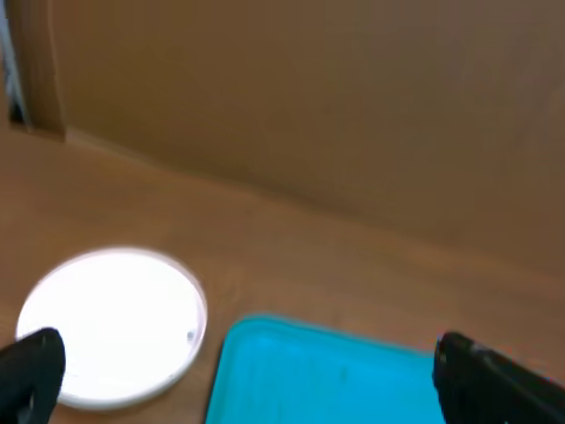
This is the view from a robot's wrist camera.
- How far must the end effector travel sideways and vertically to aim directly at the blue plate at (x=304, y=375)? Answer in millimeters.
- right: 58 millimeters, down: 265 millimeters
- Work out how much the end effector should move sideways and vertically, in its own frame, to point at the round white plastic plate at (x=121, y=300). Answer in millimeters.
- left: 149 millimeters, down: 213 millimeters
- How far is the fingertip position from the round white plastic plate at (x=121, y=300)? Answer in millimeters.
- around 383 millimeters
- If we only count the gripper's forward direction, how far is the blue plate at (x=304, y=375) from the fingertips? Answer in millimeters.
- around 222 millimeters
